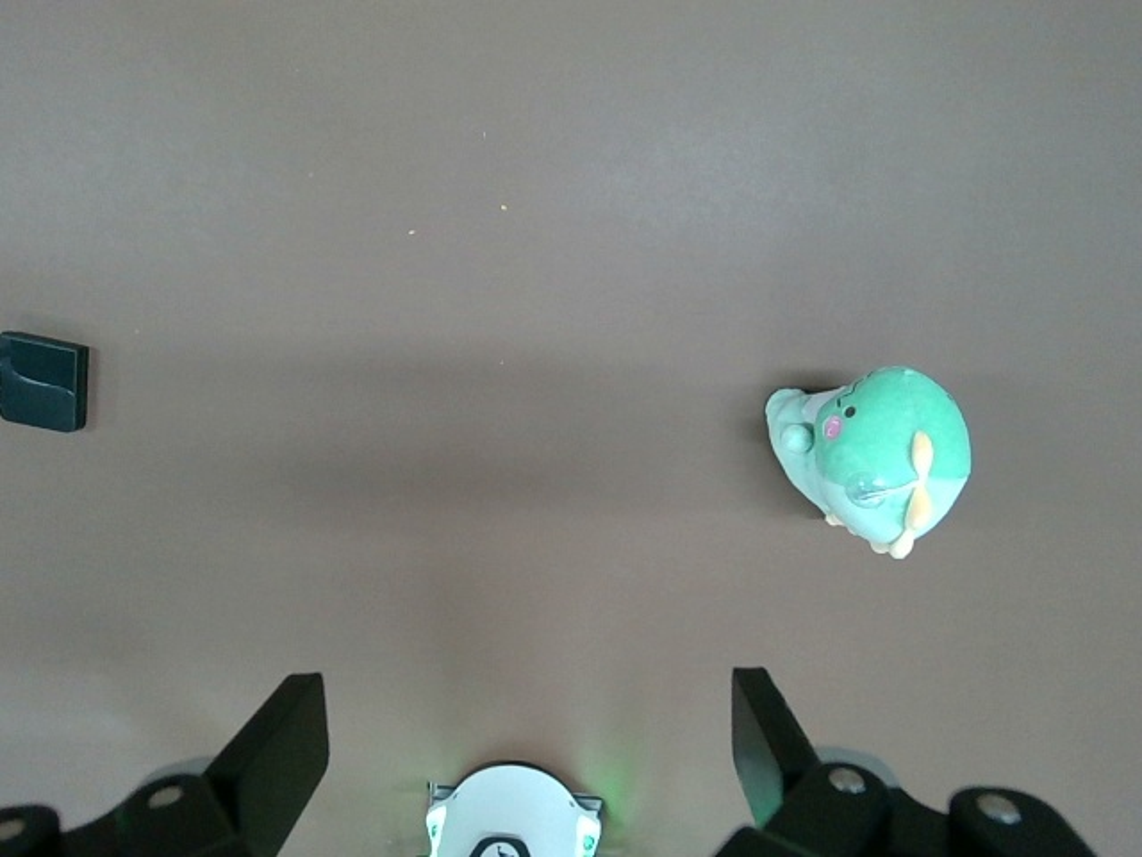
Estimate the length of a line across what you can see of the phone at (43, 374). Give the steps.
True size ≈ 8.7 cm
Edge pixels: (41, 428), (45, 337)
Size in the image = sqrt((45 - 41)^2 + (428 - 337)^2) = 91 px
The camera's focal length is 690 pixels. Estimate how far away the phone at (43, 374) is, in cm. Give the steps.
Depth = focal length * true size / size in the image = 690 * 8.7 / 91 = 66.0 cm
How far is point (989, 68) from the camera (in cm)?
55.3
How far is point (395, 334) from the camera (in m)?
0.627
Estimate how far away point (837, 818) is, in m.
0.096
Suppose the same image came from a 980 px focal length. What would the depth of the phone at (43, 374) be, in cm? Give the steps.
Depth = focal length * true size / size in the image = 980 * 8.7 / 91 = 93.7 cm
